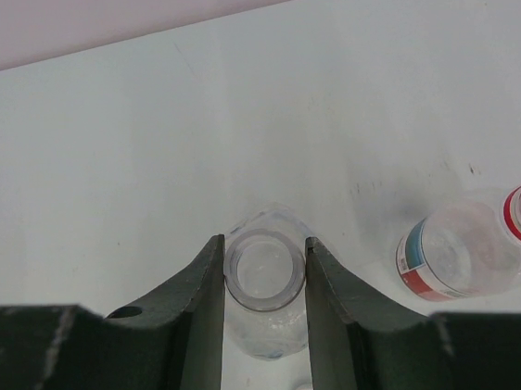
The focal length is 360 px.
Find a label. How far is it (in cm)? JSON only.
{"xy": [415, 271], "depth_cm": 25.7}
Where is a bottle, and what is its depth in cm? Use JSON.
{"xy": [475, 246], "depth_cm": 19.4}
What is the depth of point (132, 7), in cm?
37.4
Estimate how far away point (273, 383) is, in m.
0.30
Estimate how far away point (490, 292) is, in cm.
21.5
